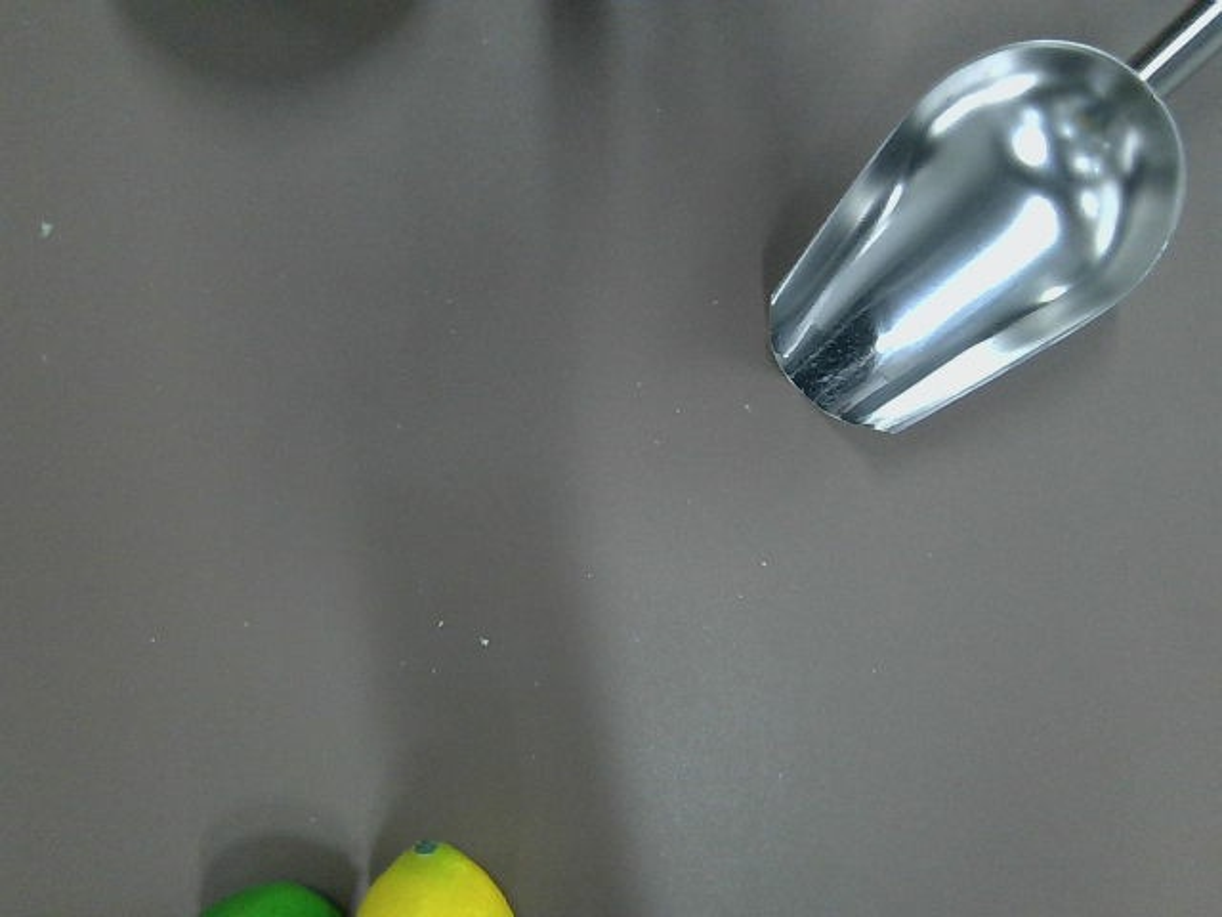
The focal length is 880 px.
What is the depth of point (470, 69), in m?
0.34
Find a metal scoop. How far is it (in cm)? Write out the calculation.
Pixel: (1016, 205)
Endpoints: (940, 83), (1084, 324)
Size in the image = √((1084 − 940)² + (324 − 83)²) = 281 px
Real size ≈ 10.0 cm
Distance from the camera = focal length × real size ÷ size in the image = 880 × 10.0 ÷ 281 = 31.3 cm
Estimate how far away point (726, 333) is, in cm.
34.5
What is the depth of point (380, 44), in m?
0.35
